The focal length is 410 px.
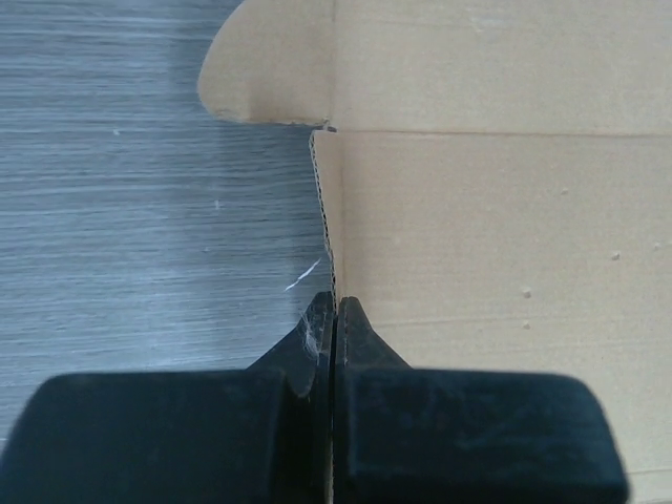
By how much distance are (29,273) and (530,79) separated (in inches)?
10.42

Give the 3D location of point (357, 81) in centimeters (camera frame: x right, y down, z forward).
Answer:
(1.0, -8.1, 19.3)

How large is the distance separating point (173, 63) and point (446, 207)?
5.76 inches

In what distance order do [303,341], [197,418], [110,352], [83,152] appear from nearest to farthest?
[197,418] < [303,341] < [83,152] < [110,352]

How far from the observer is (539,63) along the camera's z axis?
0.201 metres

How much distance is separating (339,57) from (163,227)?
117 millimetres

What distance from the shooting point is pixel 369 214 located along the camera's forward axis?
0.675ft

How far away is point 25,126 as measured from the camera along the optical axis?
18.4cm

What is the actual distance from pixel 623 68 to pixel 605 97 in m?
0.016

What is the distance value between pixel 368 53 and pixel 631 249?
7.10 inches

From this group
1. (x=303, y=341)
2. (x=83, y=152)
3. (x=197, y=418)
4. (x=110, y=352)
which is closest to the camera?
(x=197, y=418)

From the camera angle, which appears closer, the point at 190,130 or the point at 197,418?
the point at 197,418

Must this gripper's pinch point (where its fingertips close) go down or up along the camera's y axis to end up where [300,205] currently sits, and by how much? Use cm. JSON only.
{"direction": "up", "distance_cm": 4.1}

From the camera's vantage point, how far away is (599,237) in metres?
0.225

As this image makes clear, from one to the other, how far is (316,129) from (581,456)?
0.609 feet

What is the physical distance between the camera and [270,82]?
0.188 m

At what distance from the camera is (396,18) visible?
190 mm

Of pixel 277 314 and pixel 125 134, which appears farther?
pixel 277 314

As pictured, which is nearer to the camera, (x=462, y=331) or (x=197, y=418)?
(x=197, y=418)

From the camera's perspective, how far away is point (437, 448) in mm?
31

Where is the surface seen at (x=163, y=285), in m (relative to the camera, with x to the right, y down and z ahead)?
(-0.088, 0.016, 0.208)

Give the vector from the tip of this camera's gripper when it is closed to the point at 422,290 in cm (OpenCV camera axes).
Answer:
(4.8, 0.2, 6.8)

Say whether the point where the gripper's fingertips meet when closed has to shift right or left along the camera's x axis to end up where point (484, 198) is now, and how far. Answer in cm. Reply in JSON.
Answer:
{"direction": "right", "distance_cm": 7.9}

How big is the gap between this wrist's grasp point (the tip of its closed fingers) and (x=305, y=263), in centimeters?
6.7

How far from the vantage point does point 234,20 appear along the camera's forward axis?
0.182 m

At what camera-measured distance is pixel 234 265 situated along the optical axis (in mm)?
210

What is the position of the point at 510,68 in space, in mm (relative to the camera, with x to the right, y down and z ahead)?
(85, -91, 200)
